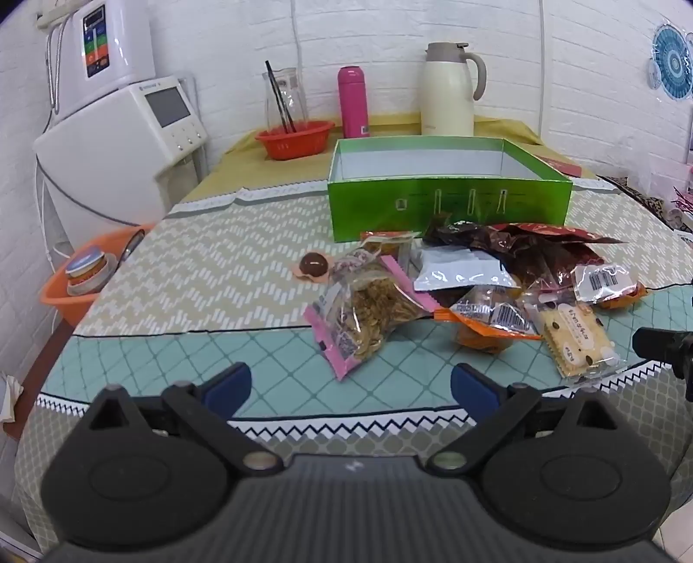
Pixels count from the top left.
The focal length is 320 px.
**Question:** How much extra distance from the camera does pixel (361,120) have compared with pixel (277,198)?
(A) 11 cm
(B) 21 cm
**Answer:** (B)

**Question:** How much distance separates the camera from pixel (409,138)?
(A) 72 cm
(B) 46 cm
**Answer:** (B)

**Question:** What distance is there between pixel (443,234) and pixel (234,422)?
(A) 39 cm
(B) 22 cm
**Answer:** (B)

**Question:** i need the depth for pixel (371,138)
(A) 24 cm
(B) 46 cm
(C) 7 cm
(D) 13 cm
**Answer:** (B)

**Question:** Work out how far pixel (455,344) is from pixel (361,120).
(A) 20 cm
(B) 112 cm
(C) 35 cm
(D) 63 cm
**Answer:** (D)

